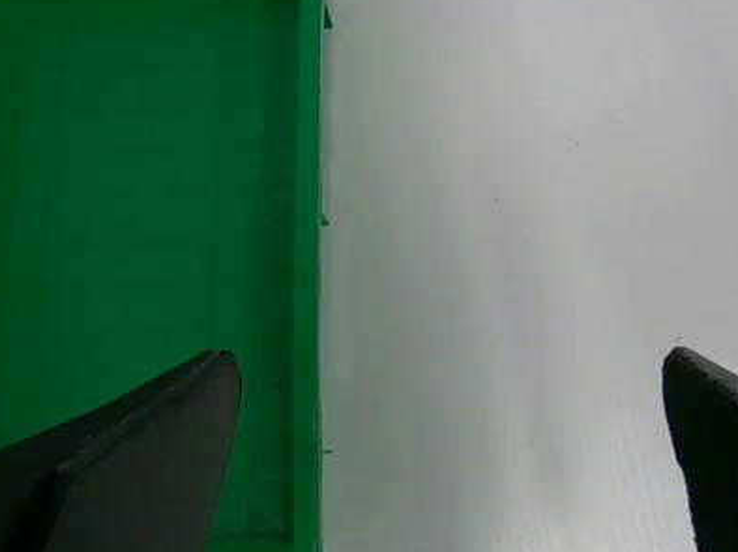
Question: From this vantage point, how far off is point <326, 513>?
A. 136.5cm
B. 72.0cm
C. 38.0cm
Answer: C

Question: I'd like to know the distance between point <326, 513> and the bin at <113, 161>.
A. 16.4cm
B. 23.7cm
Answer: B

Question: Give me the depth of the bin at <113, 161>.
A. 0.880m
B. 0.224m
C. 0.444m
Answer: C

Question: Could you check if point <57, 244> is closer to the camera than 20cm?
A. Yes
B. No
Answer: B

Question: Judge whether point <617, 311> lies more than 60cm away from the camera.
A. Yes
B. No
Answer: B

